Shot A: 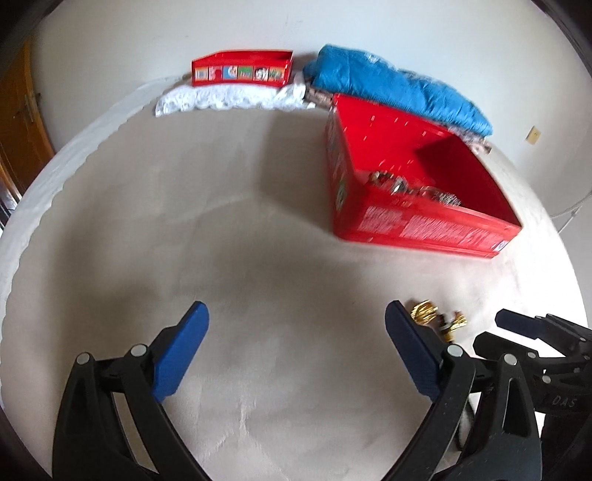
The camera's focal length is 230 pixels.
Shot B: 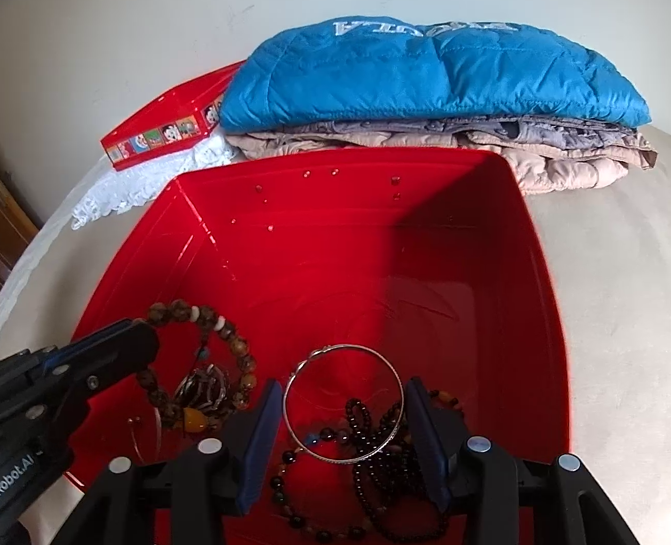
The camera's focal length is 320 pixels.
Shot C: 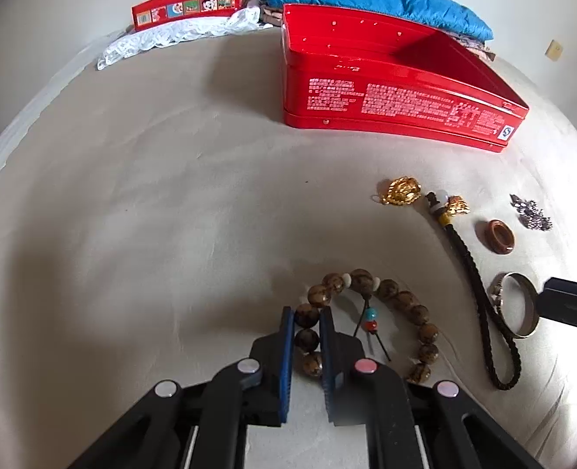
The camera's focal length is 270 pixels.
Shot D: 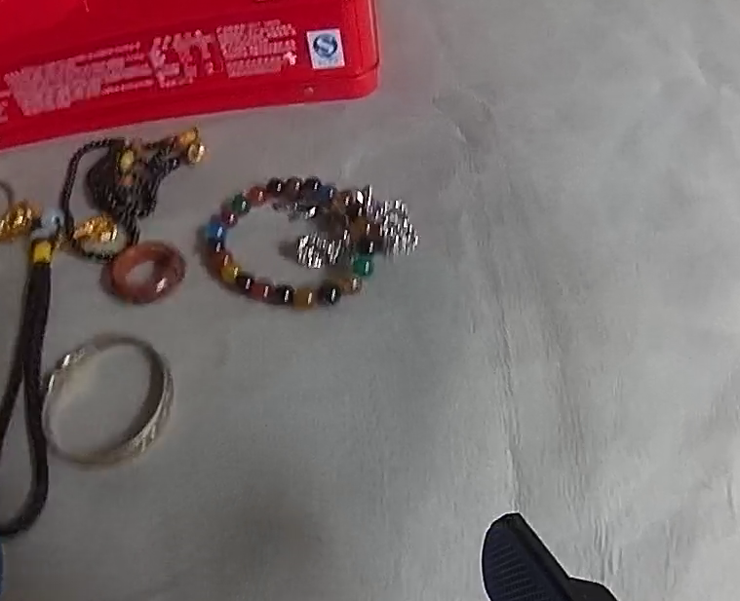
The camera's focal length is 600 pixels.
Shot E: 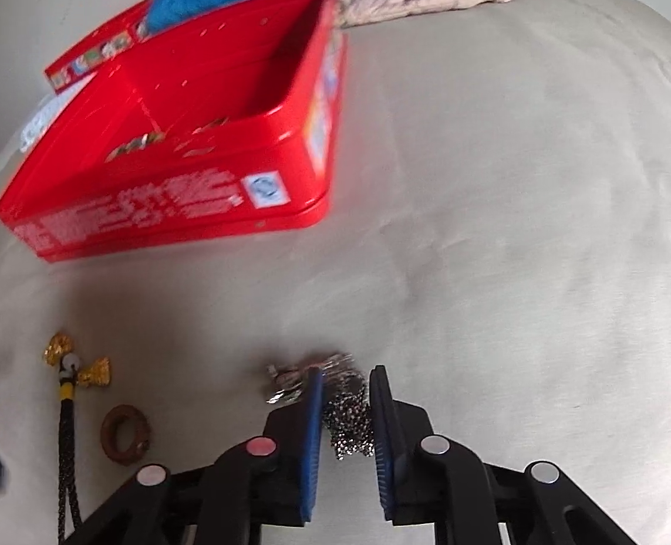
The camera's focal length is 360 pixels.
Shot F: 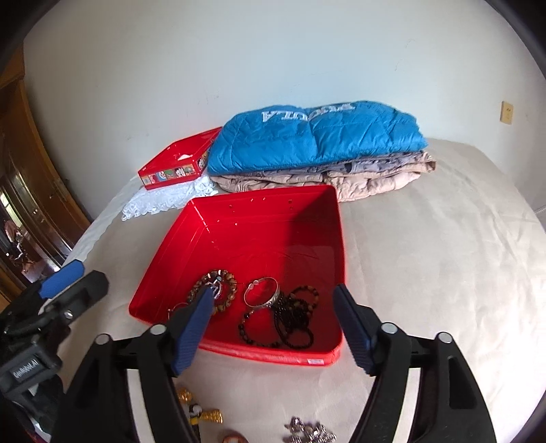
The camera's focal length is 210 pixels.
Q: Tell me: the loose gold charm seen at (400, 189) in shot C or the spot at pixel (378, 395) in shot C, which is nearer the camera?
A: the spot at pixel (378, 395) in shot C
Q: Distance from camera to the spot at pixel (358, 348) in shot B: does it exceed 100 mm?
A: yep
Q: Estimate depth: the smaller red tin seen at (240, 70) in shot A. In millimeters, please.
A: ~371 mm
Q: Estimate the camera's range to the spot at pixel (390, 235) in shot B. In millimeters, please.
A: ~231 mm
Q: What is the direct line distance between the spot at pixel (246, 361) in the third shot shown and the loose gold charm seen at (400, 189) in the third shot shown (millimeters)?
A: ~146 mm
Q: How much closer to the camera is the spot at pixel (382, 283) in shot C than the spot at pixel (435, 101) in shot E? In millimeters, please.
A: 78 mm
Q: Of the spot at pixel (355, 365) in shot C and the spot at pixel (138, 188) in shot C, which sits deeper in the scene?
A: the spot at pixel (138, 188) in shot C
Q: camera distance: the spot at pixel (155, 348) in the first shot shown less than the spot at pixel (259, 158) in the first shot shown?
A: yep
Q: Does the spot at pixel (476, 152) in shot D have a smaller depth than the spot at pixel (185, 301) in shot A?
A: nope
